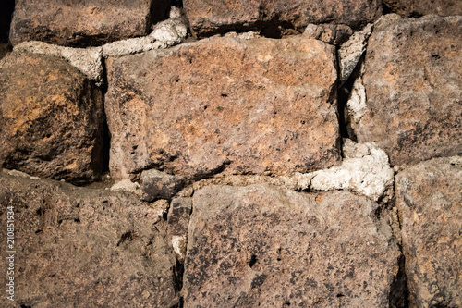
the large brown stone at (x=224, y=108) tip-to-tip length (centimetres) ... 35.0
